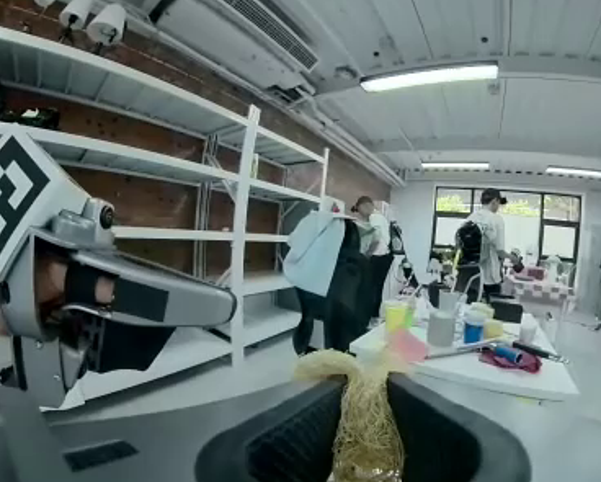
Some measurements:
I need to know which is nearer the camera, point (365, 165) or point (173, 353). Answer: point (173, 353)
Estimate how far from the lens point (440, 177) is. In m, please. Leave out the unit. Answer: 4.61
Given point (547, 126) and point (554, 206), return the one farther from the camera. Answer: point (554, 206)
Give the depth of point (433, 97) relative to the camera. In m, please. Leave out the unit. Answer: 2.46
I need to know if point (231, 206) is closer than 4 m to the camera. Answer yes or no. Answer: yes
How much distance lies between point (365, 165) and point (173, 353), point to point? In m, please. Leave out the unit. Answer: 4.27
